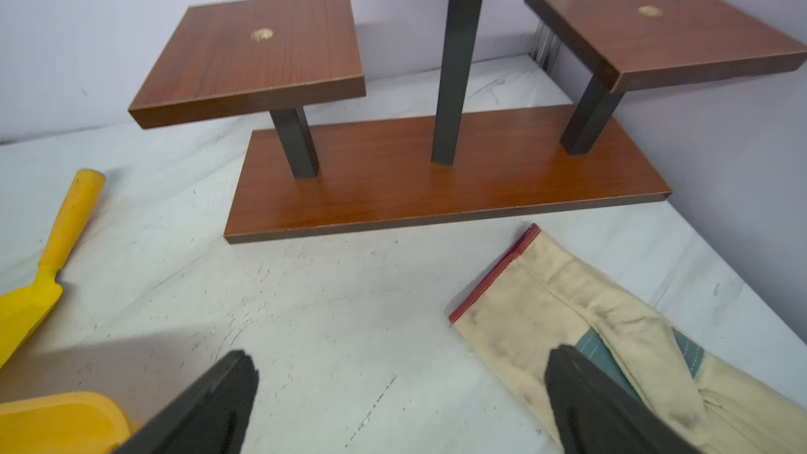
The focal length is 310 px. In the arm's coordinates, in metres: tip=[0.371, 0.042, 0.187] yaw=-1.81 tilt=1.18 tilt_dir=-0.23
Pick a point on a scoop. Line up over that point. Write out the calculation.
Scoop: at (29, 305)
Where the gripper would land: (407, 431)
Error right in the image: about -0.343 m
Error up in the image: about 0.084 m
Image right, in the arm's axes = (cos(yaw), sin(yaw)) = (cos(-1.81), sin(-1.81)) = (-0.237, -0.972)
Image up, in the arm's axes = (-sin(yaw), cos(yaw)) = (0.972, -0.237)
Move = error right * image right + error up * image up = -0.343 * (-0.237, -0.972) + 0.084 * (0.972, -0.237) = (0.163, 0.313) m
Target = tip + move = (0.371, 0.042) + (0.163, 0.313) = (0.534, 0.355) m
Length of the move = sqrt(0.163^2 + 0.313^2) = 0.353 m
Already lined up (within 0.02 m)? 0.353 >= 0.02, so no
